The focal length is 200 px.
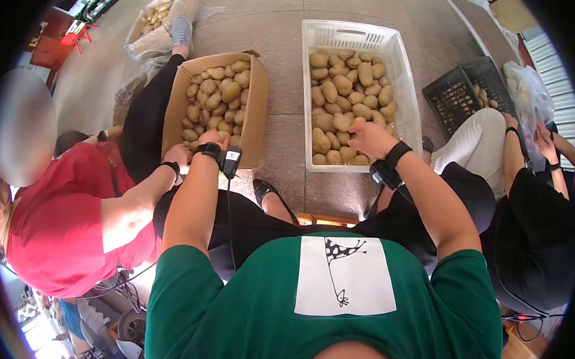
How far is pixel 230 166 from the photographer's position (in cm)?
40.8

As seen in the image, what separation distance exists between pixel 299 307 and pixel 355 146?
0.340 meters

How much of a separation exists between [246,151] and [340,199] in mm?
380

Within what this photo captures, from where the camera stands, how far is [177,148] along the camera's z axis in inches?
21.89

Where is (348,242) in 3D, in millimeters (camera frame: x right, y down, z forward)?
(93, 94, 278)

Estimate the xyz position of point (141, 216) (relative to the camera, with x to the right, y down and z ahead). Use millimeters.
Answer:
(-315, 74, 331)

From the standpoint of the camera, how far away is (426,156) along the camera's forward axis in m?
0.685

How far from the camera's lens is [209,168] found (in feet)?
1.229

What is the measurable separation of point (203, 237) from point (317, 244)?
19.6cm

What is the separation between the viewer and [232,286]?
0.700 feet

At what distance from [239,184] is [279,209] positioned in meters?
0.212

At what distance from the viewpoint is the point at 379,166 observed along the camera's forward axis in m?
0.360

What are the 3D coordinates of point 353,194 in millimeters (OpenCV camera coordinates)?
(247, 54, 711)

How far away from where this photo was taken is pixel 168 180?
46.1 centimetres

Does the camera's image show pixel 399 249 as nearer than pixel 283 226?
Yes

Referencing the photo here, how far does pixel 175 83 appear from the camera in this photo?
570 mm

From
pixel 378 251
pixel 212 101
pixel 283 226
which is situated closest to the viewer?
pixel 378 251

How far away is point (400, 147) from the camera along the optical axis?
1.024 feet

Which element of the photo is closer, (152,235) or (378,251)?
(378,251)

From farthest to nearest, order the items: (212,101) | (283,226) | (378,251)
(212,101) → (283,226) → (378,251)

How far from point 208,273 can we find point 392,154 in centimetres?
35.7

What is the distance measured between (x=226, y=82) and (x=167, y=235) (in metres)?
0.526
